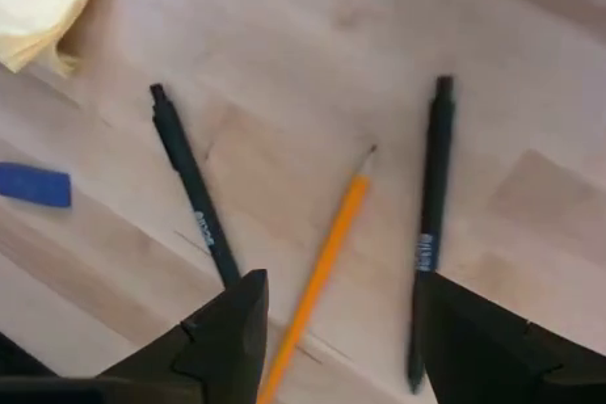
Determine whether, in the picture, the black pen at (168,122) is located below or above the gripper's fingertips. Above.
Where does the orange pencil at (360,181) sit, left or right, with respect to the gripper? right
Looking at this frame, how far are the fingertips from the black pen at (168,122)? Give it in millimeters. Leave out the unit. 141
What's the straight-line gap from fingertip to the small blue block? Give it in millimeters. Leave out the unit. 228
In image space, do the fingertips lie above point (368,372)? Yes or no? Yes.
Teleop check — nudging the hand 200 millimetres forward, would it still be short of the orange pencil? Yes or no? No.
